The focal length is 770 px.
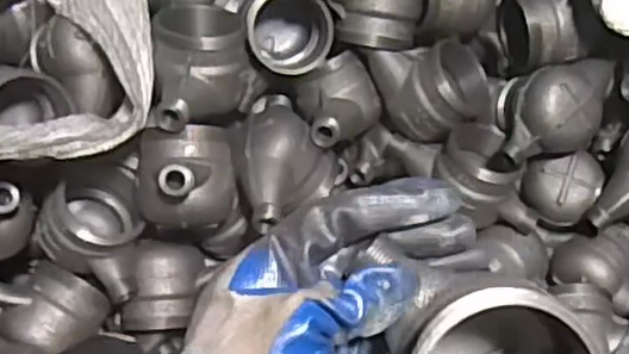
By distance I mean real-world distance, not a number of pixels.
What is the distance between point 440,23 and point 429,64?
50 millimetres

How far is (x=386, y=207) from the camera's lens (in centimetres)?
31.8

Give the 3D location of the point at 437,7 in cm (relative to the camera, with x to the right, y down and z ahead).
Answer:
(11.6, -15.5, 71.2)

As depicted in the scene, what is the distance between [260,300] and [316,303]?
0.020m

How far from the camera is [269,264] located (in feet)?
1.020

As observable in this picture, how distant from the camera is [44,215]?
68.9 centimetres

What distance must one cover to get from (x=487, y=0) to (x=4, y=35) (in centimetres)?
43.6

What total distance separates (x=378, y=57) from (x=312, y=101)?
7.4 cm

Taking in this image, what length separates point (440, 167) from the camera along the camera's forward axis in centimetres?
72.6

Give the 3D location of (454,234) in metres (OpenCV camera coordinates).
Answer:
(0.061, 0.025, 0.328)

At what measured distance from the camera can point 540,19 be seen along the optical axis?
2.285ft

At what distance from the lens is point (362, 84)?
73.5cm

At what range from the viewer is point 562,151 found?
0.714 metres

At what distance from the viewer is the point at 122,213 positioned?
728mm

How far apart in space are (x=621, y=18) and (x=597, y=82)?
3.00 inches

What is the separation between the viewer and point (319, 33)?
0.734 metres

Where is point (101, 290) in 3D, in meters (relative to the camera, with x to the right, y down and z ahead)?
(-0.186, 0.103, 0.712)
